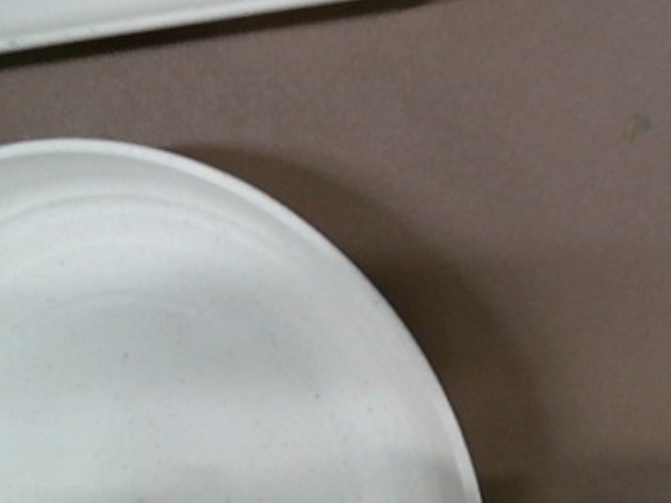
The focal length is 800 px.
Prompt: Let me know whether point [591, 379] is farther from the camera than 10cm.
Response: yes

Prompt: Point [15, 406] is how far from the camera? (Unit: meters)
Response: 0.235m, roughly.

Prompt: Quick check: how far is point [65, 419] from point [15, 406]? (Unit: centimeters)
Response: I'd say 1.6cm.

